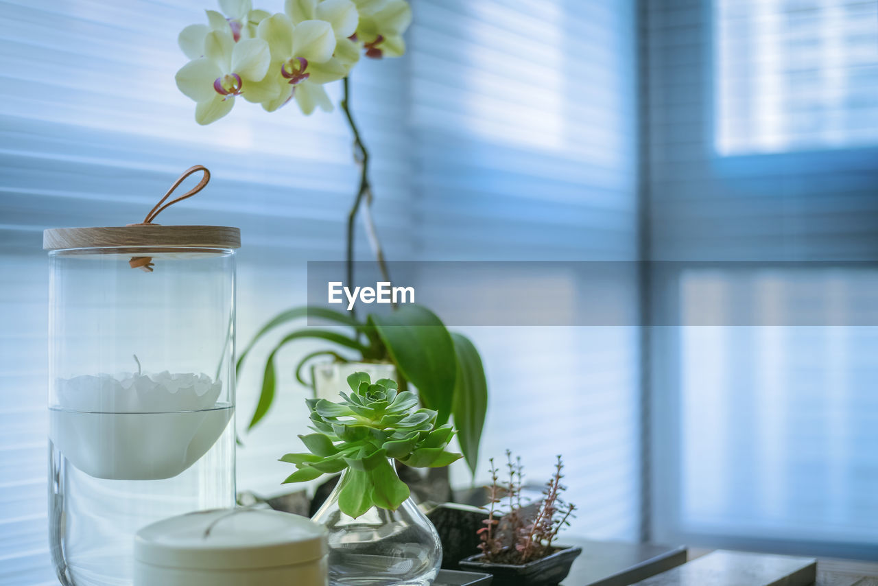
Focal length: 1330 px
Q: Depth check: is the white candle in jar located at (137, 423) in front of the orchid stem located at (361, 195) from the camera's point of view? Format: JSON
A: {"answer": true}
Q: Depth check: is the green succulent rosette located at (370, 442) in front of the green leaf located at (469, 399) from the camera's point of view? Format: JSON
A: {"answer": true}
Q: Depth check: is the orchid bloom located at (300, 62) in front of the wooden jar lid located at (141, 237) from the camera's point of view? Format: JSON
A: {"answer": false}
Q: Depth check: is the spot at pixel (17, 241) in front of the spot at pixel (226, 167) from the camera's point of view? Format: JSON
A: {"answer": true}
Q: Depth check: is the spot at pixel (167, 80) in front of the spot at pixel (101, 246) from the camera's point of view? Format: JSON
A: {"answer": false}
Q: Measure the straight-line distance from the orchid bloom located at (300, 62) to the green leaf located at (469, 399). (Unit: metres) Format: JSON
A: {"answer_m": 0.38}
